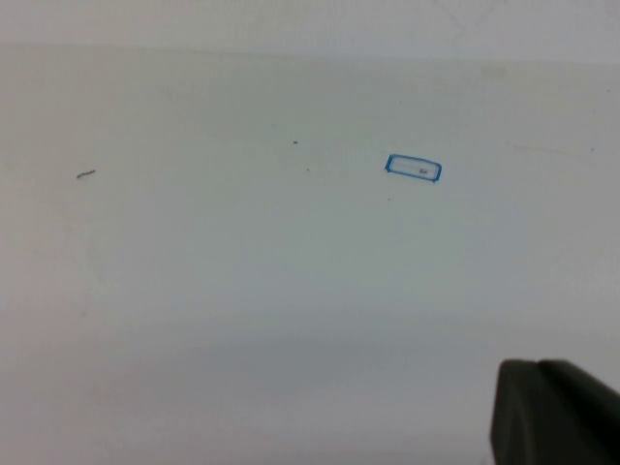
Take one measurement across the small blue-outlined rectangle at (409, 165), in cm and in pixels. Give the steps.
Real size ≈ 4.0 cm
Opposite edges: (387, 160), (440, 173)
Size in pixels = √((440 − 387)² + (173 − 160)²) = 55 px
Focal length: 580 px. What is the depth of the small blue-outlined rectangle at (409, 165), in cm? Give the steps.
Distance from the camera = focal length × real size / size in pixels = 580 × 4.0 / 55 = 42.2 cm
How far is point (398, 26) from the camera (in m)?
0.57
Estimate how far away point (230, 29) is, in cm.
56.8
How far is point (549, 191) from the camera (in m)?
0.42
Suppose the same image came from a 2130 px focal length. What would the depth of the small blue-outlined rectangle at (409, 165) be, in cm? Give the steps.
Distance from the camera = focal length × real size / size in pixels = 2130 × 4.0 / 55 = 154.9 cm
